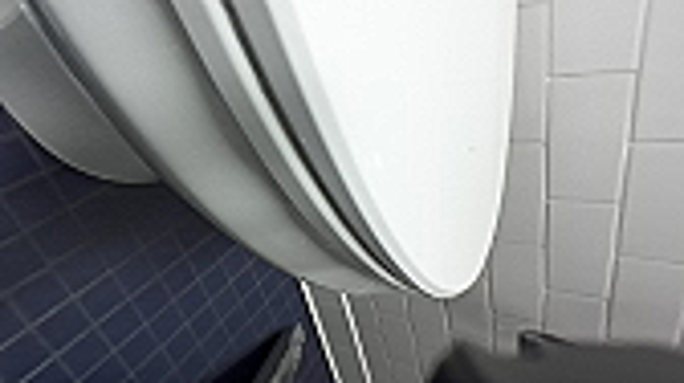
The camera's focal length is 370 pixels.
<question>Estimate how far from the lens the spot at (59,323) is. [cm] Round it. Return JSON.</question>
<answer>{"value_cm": 46}</answer>
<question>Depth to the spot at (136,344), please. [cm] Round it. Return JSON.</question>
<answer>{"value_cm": 53}</answer>
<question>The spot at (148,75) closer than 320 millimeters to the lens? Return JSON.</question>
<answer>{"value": true}</answer>
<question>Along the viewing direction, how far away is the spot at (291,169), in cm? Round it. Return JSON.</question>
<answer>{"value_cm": 14}</answer>
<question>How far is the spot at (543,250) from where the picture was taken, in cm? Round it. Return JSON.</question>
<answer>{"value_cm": 52}</answer>
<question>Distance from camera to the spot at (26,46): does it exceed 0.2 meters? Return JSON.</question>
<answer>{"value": true}</answer>
